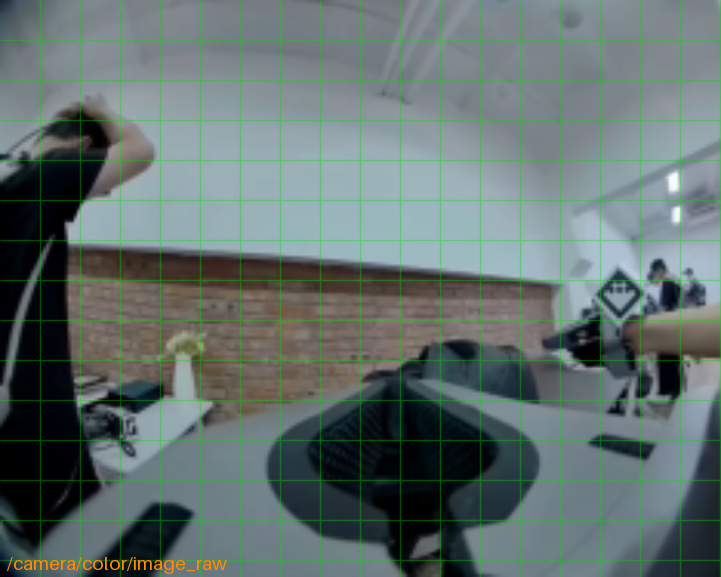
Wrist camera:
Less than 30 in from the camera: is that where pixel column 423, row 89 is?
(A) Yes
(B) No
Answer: (B)
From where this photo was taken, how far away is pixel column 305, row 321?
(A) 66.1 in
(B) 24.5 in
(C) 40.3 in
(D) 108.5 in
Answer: (C)
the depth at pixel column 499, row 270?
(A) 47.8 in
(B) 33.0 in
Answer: (A)
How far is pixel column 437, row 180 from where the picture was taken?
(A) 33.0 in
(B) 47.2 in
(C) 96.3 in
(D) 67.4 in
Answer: (B)
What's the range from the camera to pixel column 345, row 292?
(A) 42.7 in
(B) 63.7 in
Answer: (A)
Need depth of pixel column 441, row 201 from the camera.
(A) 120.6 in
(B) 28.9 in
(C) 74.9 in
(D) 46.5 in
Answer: (D)
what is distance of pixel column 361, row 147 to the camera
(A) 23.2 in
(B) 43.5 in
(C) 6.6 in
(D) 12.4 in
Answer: (B)
